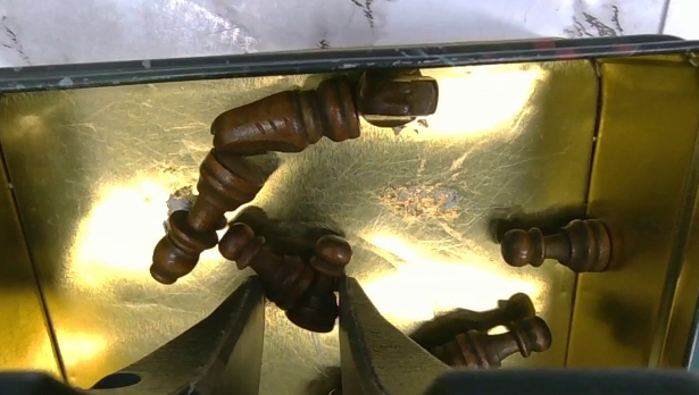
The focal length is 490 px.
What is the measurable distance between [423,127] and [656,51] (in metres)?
0.062

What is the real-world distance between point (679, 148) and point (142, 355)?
16.1 centimetres

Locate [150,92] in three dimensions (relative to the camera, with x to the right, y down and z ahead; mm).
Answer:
(-55, -29, 135)

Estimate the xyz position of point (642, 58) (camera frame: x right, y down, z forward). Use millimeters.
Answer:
(68, -32, 120)

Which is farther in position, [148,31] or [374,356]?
[148,31]

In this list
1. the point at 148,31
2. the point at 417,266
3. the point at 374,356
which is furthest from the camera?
the point at 417,266

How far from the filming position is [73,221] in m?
0.143

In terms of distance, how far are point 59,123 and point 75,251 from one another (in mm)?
39

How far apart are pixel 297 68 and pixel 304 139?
0.116 ft

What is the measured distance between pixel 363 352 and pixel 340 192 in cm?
6.7

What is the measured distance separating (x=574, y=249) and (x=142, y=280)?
12.9cm

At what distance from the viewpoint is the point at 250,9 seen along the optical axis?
0.437 feet

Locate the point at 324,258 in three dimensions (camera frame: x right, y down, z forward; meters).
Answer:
(-0.007, 0.018, 0.142)

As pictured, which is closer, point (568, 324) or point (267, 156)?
point (267, 156)

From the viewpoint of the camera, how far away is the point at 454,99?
0.462 feet

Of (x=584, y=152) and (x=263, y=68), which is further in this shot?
(x=584, y=152)

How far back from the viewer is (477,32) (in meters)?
0.139

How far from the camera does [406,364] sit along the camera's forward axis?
0.263 ft

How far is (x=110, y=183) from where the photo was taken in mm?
141

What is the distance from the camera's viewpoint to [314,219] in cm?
14.8

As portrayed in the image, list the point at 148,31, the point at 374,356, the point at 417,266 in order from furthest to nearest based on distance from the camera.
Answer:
the point at 417,266, the point at 148,31, the point at 374,356

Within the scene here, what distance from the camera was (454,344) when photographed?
0.153 m

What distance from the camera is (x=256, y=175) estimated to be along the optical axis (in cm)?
13.4
